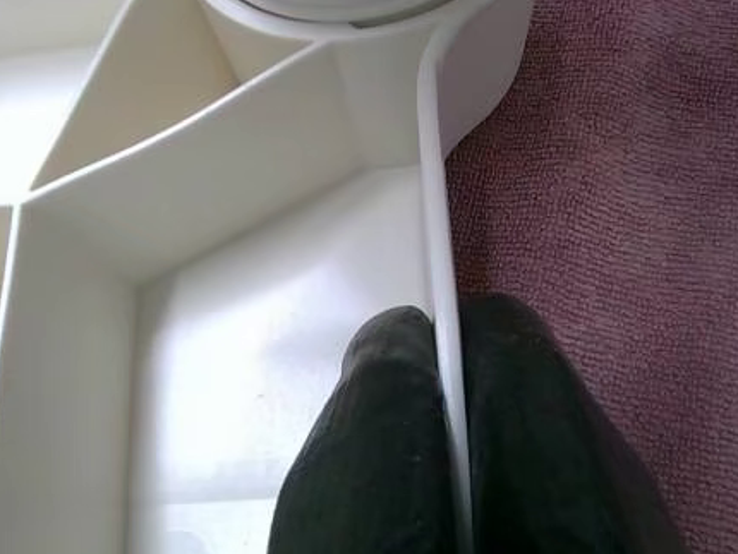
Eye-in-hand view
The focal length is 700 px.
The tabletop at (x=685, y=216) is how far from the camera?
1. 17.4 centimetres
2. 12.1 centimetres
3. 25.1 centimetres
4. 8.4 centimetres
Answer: 2
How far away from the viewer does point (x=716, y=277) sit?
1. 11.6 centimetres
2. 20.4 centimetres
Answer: 1
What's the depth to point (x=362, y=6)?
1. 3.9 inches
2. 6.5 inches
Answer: 1
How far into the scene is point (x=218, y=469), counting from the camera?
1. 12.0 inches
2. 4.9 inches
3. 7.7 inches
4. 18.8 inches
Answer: 2
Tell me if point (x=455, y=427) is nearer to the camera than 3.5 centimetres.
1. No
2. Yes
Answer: 1
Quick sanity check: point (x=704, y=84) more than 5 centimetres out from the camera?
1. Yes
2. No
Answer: 1
